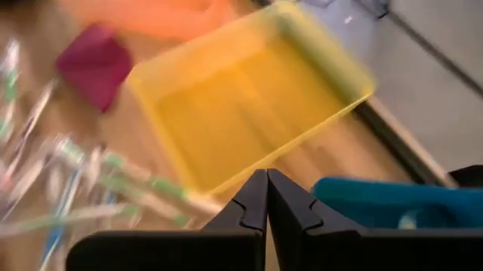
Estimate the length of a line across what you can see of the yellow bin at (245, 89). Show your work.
Physical size ≈ 26.0 cm
Edge pixels: (159, 139), (337, 43)
Size in the image = √((337 − 159)² + (139 − 43)²) = 202 px
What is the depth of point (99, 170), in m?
0.303
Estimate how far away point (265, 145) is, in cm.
32.4
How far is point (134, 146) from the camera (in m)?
0.323
